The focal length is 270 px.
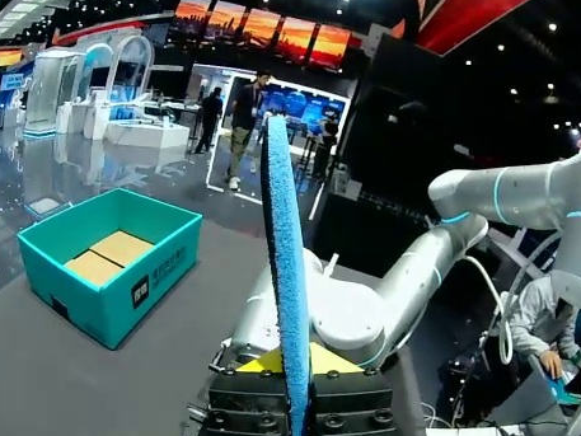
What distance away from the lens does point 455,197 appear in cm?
47.6

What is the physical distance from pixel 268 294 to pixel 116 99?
596.1 centimetres

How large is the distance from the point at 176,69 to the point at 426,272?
701.7 cm

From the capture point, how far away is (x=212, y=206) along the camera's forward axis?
3.438m

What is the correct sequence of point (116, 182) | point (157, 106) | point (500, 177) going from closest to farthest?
point (500, 177), point (116, 182), point (157, 106)

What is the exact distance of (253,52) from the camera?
547.7cm

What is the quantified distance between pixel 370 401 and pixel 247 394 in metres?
0.041

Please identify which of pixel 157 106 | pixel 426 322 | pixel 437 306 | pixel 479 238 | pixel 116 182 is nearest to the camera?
pixel 479 238

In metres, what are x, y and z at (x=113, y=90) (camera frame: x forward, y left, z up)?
(4.221, 3.661, 2.711)

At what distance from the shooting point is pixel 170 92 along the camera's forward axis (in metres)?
5.580

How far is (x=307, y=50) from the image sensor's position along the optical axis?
17.717ft

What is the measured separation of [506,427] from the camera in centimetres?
49.7

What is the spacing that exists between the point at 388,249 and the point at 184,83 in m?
5.970

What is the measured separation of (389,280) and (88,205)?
727 mm

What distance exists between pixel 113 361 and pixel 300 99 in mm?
6102

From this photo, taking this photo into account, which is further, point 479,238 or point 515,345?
point 515,345

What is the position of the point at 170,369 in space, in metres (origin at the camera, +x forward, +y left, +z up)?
(0.383, 0.215, -0.256)

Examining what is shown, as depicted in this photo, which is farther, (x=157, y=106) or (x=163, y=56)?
(x=163, y=56)

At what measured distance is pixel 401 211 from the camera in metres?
2.286

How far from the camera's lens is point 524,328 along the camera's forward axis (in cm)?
81.8

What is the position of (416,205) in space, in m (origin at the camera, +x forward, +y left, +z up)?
(2.296, -1.153, 0.137)

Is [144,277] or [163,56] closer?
[144,277]

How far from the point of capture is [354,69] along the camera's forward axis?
5.437m
